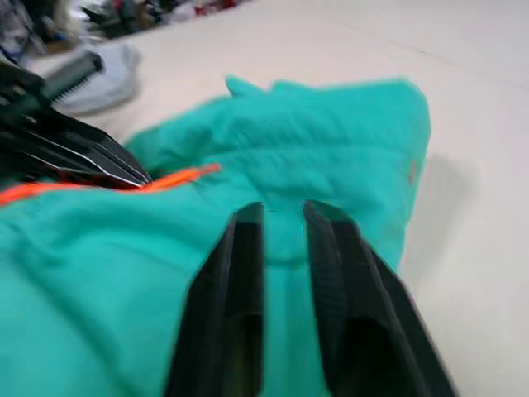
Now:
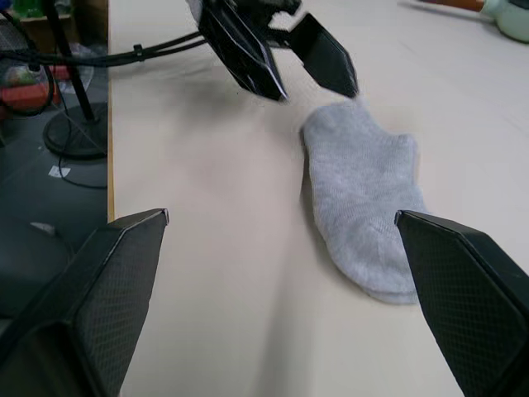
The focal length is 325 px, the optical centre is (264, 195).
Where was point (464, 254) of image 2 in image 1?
on the gripper
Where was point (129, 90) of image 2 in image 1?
out of view
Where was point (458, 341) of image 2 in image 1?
on the gripper
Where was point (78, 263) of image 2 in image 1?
on the gripper
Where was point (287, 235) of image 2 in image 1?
out of view
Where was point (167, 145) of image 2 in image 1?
out of view
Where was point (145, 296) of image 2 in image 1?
on the gripper
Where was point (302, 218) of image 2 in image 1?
out of view
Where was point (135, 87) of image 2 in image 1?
out of view
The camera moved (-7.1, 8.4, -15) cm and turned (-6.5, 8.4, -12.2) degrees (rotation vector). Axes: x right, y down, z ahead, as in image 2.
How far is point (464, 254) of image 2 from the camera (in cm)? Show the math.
Match in image 1: it moves with the camera, so can't triangulate
Depth ≈ 6.9 cm
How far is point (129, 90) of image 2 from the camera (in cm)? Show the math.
Match in image 1: out of view, so can't triangulate
Depth ≈ 30.9 cm
